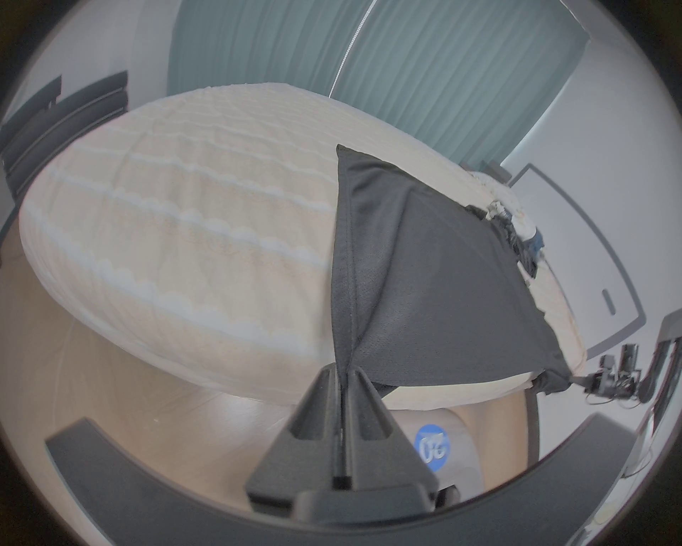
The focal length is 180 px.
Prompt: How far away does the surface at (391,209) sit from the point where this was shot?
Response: around 23.7 centimetres

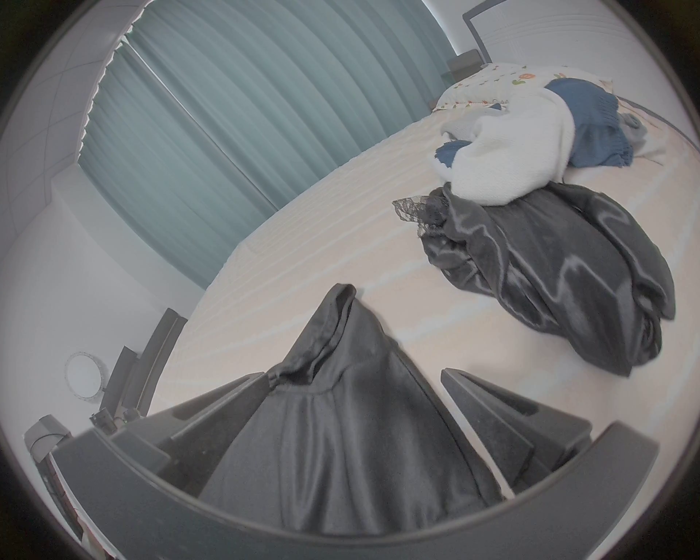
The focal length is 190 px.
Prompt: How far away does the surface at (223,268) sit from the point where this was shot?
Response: around 106.5 centimetres

